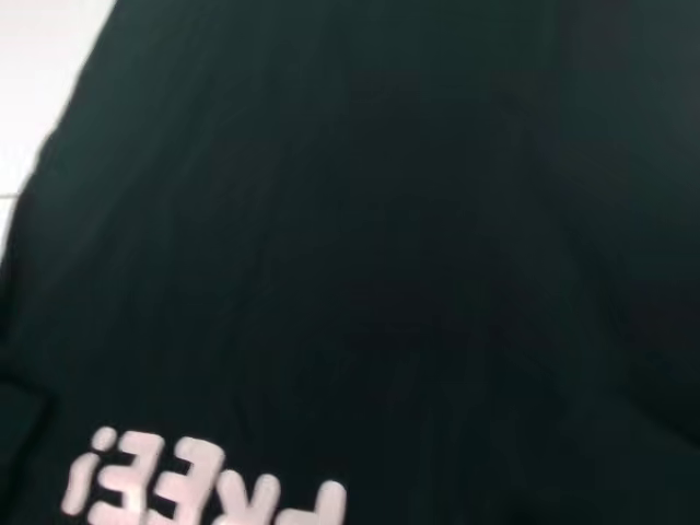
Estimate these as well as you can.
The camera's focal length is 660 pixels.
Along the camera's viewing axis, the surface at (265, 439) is 33.9 centimeters out.
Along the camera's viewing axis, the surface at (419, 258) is 35.2 centimeters out.
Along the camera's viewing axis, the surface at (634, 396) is 27.5 centimeters out.
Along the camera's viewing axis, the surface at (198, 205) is 44.7 centimeters out.
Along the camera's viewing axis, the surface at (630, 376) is 27.9 centimeters out.
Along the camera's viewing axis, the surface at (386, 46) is 44.3 centimeters out.
